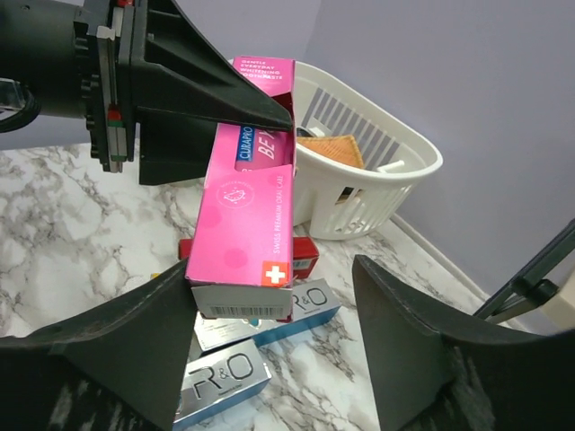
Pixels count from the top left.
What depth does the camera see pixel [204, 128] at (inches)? 8.1 in
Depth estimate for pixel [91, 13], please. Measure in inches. 6.1 in
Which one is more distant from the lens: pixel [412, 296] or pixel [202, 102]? pixel [202, 102]
